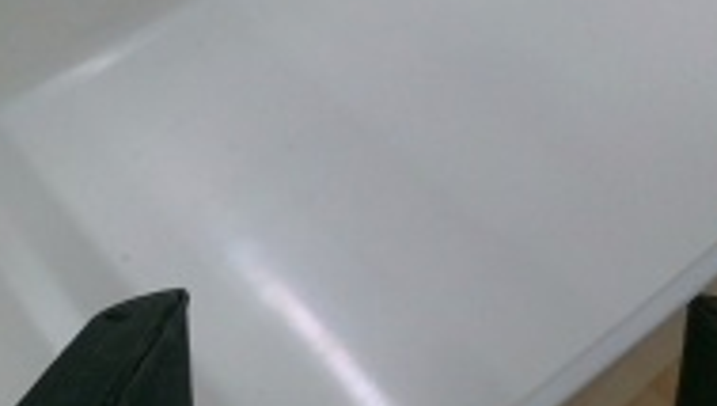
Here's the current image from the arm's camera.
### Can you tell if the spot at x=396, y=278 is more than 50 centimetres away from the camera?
nope

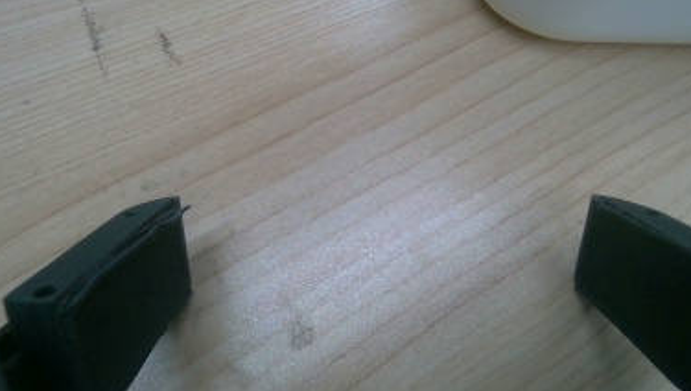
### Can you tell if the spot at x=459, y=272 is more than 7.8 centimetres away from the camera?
yep

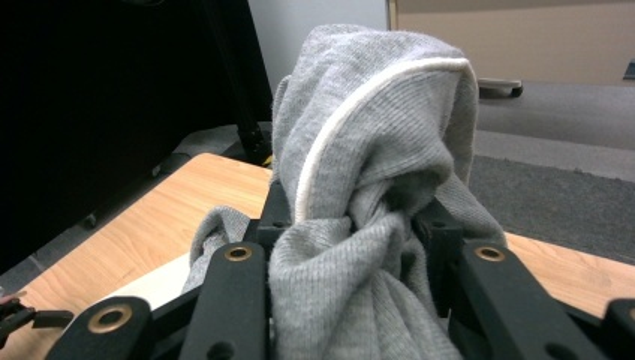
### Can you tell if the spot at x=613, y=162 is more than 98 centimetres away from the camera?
yep

